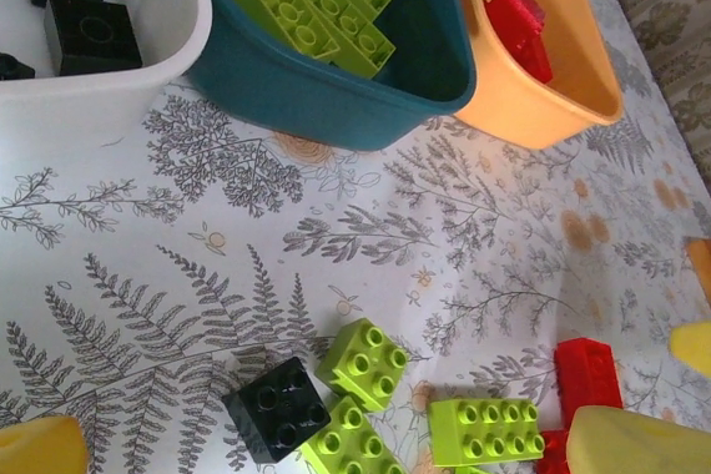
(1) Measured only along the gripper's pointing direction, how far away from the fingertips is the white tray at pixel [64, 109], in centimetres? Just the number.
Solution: 9.5
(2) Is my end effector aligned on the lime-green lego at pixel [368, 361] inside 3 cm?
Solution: no
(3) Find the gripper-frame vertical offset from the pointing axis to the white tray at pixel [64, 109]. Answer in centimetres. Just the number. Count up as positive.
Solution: 4.7
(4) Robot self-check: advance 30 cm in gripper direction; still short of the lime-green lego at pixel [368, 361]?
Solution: no
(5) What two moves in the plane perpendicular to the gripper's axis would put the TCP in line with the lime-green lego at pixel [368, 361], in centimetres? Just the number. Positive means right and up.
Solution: 2.1, -6.5
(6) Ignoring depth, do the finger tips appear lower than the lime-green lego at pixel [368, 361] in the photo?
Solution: yes
